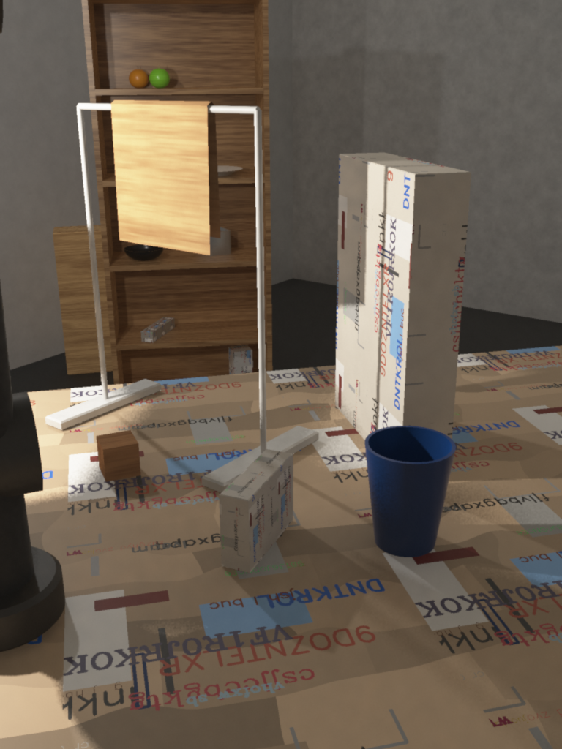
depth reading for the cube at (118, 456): 0.817 meters.
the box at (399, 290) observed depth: 0.769 meters.
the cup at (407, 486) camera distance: 0.655 meters.
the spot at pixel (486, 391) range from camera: 1.048 meters.
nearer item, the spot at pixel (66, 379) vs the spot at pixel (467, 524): The spot at pixel (467, 524).
